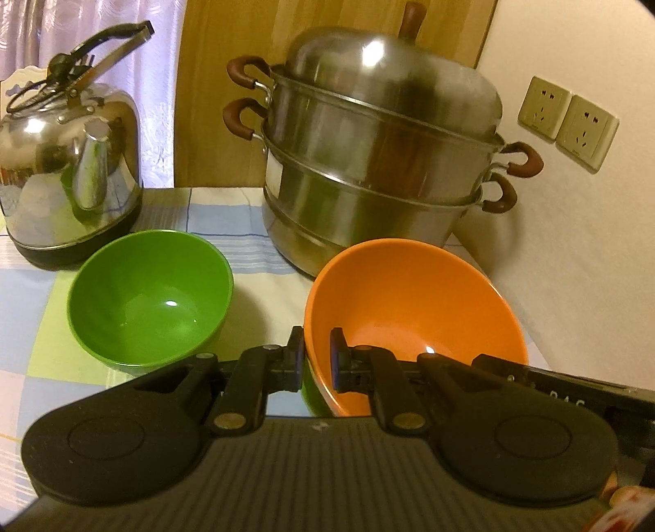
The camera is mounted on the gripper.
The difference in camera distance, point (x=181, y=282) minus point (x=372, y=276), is 2.5 inches.
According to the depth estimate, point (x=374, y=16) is 13.8 inches from the camera.
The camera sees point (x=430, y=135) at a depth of 9.3 inches.
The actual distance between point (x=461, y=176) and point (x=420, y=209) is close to 2.2 inches.
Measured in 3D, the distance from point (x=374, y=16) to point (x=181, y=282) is 17.9 inches.
